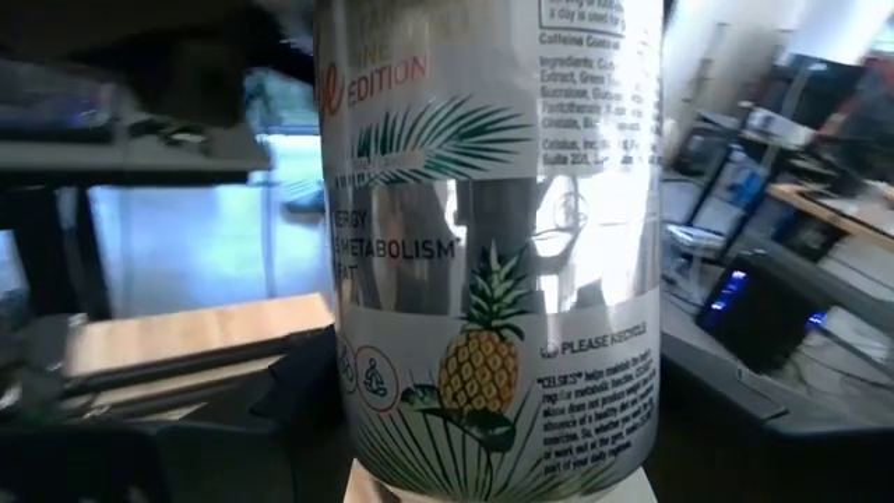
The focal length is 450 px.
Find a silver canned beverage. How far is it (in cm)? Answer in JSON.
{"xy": [489, 95], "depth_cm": 5.9}
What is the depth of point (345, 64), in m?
0.066
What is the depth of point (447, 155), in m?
0.061
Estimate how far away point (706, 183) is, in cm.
347.1
